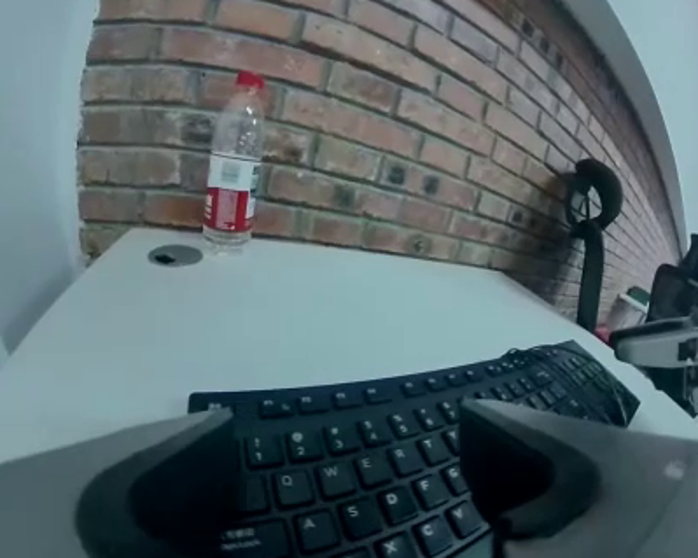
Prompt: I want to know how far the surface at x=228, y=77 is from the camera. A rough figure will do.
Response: 11 in

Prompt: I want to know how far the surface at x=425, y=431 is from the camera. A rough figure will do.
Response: 5 in

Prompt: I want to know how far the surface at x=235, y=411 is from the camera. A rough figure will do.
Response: 5 in

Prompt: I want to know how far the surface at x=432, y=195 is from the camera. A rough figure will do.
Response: 19 in

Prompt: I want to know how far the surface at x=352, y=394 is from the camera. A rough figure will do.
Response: 6 in

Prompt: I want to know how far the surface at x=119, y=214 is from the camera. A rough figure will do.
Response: 12 in

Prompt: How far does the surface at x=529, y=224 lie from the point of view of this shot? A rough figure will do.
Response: 24 in

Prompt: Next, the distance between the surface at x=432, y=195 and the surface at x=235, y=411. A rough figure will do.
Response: 19 in

